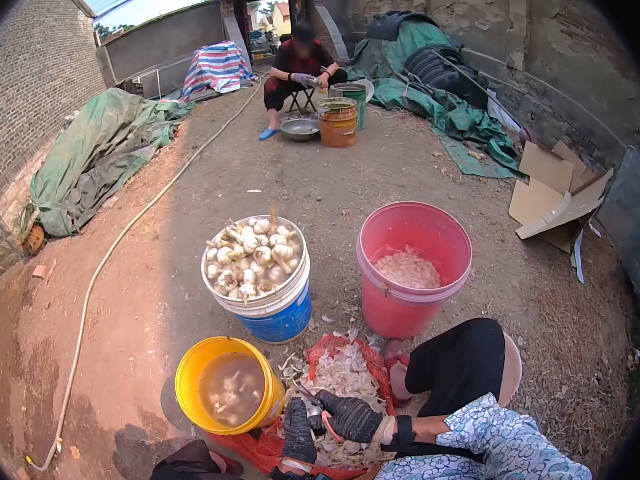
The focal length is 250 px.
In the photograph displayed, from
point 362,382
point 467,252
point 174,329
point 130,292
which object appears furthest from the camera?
point 130,292

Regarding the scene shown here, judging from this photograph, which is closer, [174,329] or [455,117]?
[174,329]

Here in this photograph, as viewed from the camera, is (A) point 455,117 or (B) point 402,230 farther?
(A) point 455,117

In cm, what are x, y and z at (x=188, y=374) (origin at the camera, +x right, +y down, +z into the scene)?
(-35.5, 36.9, 52.9)

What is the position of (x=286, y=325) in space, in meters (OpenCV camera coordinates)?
(-0.098, 0.256, 0.706)

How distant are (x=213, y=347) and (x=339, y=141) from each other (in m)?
1.59

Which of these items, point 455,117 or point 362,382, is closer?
point 362,382

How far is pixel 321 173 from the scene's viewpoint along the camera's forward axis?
60.86 inches

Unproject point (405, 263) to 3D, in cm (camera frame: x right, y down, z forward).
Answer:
(29.1, 7.9, 80.2)

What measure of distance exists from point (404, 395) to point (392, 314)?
261mm

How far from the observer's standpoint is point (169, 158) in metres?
2.04

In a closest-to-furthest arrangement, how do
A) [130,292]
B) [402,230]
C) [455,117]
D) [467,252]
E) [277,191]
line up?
[467,252] < [402,230] < [130,292] < [277,191] < [455,117]

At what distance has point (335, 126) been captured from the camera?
1.64m

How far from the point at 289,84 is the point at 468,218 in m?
1.80

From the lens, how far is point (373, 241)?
743mm

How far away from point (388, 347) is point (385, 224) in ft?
1.32

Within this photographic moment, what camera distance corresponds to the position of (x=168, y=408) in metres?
0.64

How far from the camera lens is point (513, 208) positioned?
1.15 meters

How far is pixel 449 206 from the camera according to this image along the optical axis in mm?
1232

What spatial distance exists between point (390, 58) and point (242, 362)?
3664 mm

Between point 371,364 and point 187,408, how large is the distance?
0.57 m

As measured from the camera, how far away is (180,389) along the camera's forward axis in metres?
0.49

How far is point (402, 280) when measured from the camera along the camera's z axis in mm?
769
